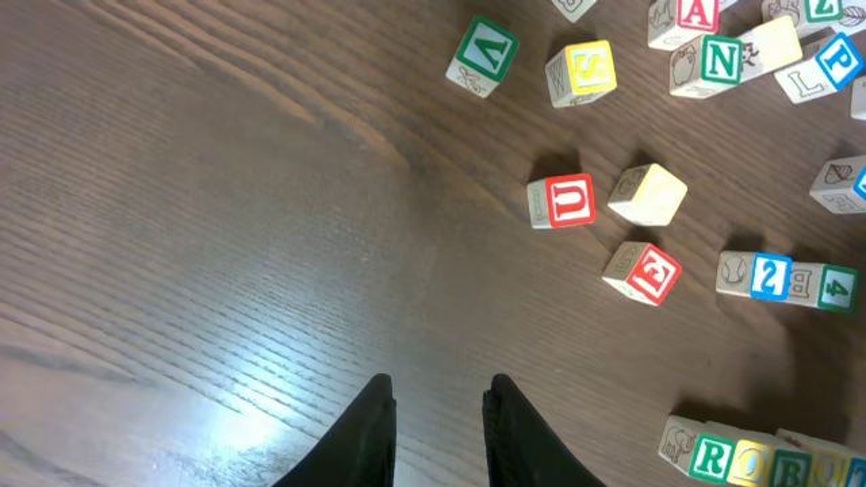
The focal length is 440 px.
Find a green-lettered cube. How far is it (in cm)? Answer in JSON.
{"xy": [482, 60], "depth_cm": 25.3}
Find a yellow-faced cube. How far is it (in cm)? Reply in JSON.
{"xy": [651, 191], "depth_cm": 27.2}
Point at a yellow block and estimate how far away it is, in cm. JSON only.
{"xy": [590, 56], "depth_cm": 26.4}
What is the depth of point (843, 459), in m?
0.30
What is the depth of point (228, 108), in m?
0.26
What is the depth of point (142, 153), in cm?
25.5
